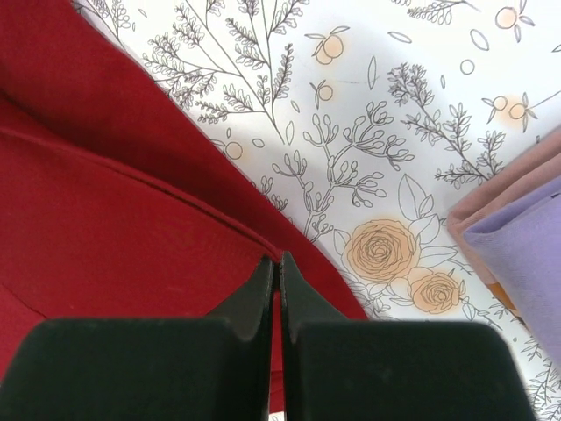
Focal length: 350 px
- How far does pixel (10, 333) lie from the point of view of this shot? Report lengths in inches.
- 8.9 in.
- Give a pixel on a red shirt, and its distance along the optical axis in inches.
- (105, 237), 7.6 in
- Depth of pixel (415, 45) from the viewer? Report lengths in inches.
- 6.0 in.
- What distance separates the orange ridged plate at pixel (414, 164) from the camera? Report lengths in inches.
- I can't find the orange ridged plate in this picture.
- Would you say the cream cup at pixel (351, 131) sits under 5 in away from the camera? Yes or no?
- This image doesn't seem to have a cream cup in it.
